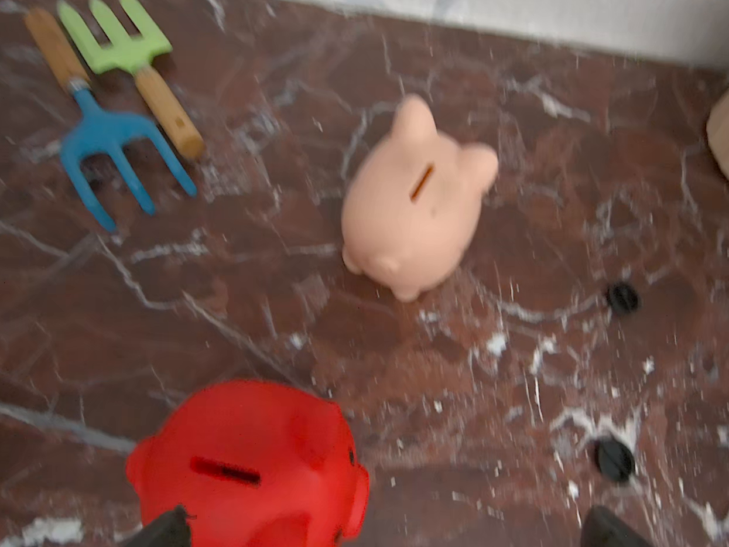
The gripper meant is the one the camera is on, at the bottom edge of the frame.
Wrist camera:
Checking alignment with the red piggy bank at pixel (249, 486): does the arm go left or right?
left
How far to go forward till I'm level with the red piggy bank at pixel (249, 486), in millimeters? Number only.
64
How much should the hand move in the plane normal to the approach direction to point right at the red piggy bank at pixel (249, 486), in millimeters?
61 left; 61 down
